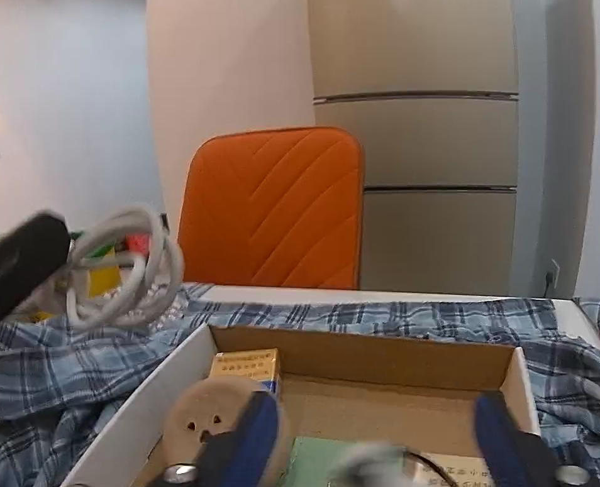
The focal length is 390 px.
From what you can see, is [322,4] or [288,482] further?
[322,4]

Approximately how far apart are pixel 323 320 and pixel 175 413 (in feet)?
0.616

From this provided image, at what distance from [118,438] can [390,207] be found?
0.911 metres

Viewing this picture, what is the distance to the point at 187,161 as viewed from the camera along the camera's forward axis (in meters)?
1.726

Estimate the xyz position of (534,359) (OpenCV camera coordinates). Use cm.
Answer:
(18.5, 8.9, 25.5)

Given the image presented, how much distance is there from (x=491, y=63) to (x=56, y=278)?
997 mm

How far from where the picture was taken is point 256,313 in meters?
0.392

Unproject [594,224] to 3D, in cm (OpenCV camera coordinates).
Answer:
(86.0, -8.7, 90.3)

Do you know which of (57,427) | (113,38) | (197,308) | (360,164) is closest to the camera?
(57,427)

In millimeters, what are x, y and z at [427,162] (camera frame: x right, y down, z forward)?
(318, -215, 941)

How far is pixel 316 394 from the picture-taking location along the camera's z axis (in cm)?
26.7

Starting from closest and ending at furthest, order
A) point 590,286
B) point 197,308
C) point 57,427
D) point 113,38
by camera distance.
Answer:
point 57,427
point 197,308
point 590,286
point 113,38

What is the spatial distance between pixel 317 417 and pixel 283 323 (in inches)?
5.37

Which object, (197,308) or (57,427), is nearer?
(57,427)

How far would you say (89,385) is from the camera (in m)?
0.271

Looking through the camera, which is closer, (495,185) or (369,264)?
(495,185)

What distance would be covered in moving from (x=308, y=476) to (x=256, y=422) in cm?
12.9

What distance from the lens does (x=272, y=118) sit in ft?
5.068

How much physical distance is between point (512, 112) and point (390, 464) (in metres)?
0.939

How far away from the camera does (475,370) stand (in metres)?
0.236

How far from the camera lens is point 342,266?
451mm

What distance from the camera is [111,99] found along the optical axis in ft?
8.995

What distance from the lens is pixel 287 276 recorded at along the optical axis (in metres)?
0.508
